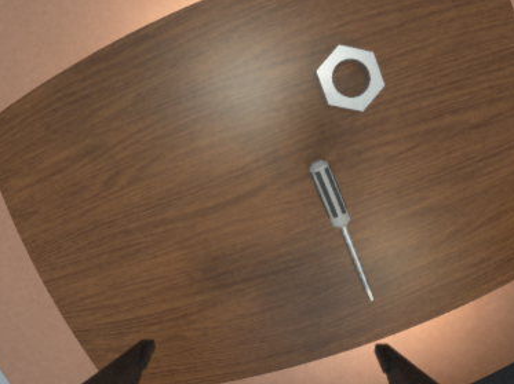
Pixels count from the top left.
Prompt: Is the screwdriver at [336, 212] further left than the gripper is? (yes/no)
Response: No.

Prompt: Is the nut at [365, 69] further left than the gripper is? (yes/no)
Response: No.

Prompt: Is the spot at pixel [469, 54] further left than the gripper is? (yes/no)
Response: No.

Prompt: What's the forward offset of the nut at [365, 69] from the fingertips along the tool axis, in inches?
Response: 4 in.

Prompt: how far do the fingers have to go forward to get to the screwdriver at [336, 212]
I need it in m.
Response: 0.10 m.

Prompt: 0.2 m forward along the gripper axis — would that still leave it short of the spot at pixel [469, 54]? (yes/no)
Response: No.

